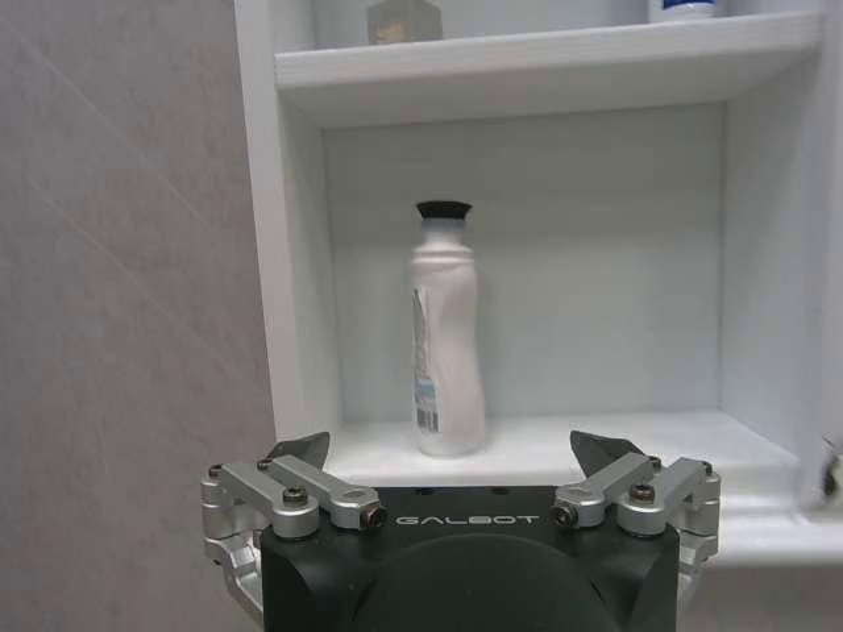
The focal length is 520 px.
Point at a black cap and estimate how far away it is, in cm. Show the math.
Position in the image: (444, 210)
Edge pixels: (419, 210), (469, 210)
Apparent size = 469 - 419 = 50 px
Actual size: about 2.9 cm
Distance from the camera = focal length * actual size / apparent size = 520 * 2.9 / 50 = 30.2 cm
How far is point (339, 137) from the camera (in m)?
0.351
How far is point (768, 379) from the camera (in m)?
0.298
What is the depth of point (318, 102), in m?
0.289
